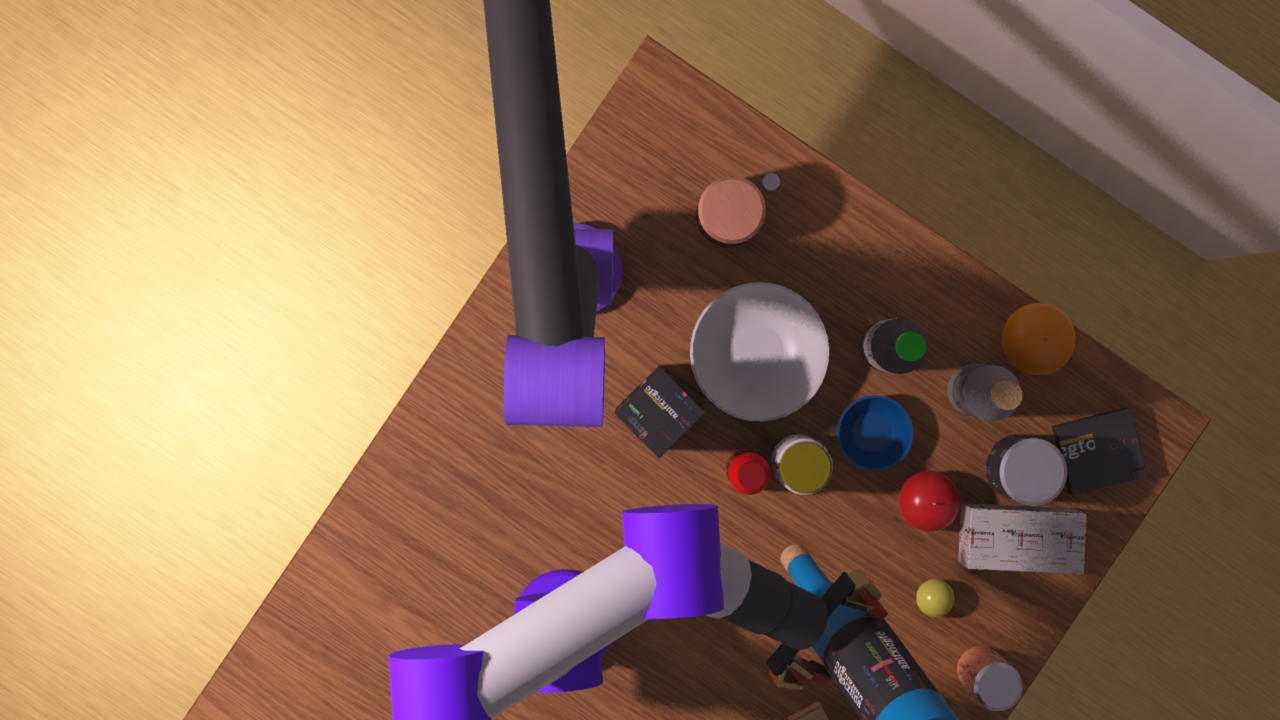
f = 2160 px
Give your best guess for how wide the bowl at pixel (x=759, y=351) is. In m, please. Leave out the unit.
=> 0.16
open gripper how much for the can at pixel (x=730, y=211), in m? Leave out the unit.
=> 0.08
